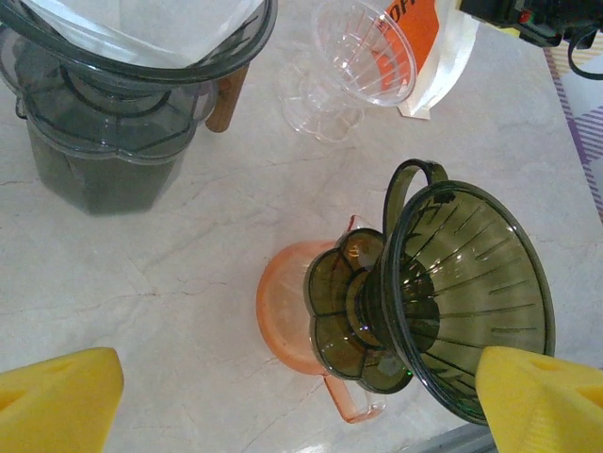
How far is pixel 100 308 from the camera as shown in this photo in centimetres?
23.7

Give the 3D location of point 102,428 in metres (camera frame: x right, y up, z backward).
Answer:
(-0.045, -0.047, -0.085)

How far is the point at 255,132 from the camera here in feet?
1.076

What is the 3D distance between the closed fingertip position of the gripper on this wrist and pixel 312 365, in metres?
0.204

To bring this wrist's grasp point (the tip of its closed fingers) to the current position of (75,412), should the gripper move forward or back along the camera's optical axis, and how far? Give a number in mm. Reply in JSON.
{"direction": "back", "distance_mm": 17}

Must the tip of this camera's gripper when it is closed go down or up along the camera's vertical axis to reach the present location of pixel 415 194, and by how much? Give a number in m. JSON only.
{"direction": "up", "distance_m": 0.050}

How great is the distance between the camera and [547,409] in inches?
2.70

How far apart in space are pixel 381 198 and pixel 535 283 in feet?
0.664

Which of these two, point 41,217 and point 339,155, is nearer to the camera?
point 41,217

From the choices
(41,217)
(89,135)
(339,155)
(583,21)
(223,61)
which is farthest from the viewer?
(339,155)

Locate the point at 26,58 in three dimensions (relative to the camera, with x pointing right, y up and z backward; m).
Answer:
(-0.120, 0.076, -0.163)

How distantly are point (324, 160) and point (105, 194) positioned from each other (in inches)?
7.87

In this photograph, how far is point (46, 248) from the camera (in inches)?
9.12

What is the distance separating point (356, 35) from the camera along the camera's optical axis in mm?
339

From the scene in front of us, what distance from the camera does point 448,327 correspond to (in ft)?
0.682

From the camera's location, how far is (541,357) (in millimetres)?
82

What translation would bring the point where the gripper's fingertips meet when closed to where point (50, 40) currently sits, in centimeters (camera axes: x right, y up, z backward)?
(-6.8, 8.6, -0.7)

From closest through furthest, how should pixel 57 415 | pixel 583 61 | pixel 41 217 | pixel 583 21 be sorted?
1. pixel 57 415
2. pixel 41 217
3. pixel 583 21
4. pixel 583 61

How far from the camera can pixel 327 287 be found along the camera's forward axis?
21.3cm

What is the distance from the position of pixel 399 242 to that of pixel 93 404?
0.375ft

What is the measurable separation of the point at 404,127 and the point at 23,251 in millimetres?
378

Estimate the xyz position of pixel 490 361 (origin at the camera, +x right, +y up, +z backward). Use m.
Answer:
(0.046, -0.032, -0.088)

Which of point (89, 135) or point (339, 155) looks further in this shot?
point (339, 155)

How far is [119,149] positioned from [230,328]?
0.501ft

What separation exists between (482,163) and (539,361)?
1.499 feet

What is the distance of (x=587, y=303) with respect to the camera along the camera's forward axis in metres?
0.508

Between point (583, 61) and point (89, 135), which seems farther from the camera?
point (583, 61)
